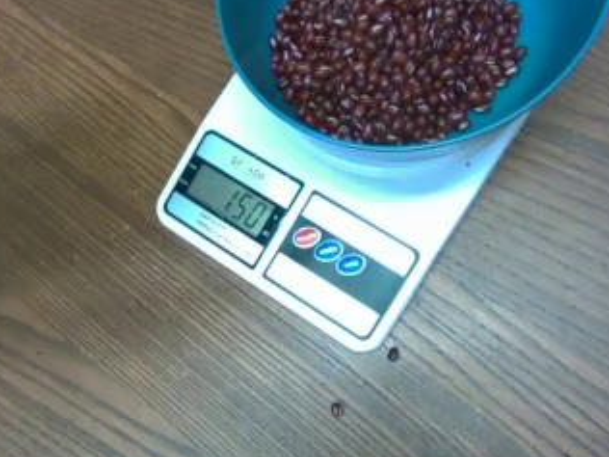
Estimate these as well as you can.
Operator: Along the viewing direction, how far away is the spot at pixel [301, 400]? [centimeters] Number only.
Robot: 34
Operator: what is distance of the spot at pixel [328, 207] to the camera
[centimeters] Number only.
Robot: 34
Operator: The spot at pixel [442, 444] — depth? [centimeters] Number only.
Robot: 33
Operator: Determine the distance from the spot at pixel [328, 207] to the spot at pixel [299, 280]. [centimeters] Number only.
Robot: 4
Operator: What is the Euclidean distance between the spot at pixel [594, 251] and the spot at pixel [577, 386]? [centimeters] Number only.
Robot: 7
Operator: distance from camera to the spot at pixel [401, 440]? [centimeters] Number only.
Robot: 33
